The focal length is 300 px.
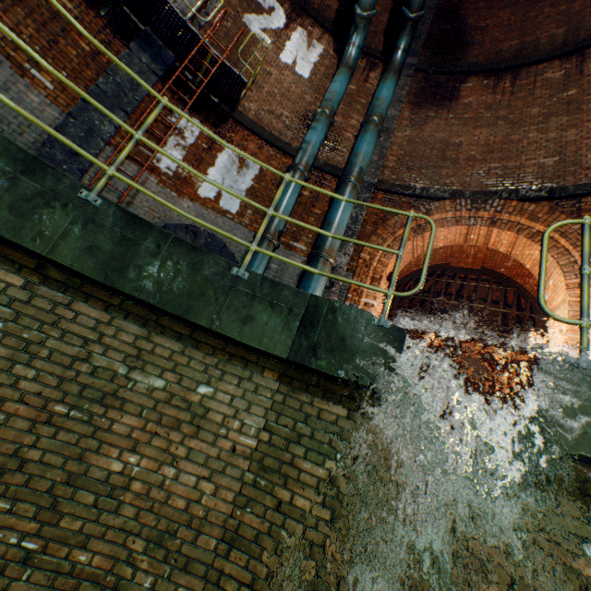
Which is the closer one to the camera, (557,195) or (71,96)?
(71,96)

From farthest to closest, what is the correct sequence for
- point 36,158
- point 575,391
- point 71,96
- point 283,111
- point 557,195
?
1. point 283,111
2. point 557,195
3. point 71,96
4. point 36,158
5. point 575,391

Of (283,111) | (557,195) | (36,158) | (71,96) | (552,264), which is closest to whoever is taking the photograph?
(36,158)

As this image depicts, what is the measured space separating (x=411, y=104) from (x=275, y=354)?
948cm

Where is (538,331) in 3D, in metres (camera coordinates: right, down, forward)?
(6.28, 0.94, 7.62)

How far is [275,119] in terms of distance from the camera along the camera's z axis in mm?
7852

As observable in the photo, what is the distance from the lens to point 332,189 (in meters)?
7.67

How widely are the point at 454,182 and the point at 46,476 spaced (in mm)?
8941

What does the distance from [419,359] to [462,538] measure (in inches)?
644

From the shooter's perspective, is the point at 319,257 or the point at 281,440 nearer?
the point at 281,440

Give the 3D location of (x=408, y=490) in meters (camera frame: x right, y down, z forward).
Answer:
(0.93, 1.61, 2.44)

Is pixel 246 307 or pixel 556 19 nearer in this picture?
pixel 246 307

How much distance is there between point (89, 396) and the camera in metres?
2.61

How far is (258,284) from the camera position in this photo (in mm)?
2924

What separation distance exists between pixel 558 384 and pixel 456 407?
2.34 feet

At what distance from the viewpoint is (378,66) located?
941 cm

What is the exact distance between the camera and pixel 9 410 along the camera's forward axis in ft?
7.78

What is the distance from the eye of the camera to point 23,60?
4859 mm

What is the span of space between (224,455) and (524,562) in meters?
2.34

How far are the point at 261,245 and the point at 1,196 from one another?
4247 mm

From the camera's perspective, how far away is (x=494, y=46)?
911cm

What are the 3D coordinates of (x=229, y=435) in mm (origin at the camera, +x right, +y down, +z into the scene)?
(-617, 1308, 2762)

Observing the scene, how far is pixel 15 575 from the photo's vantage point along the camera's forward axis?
7.25 ft
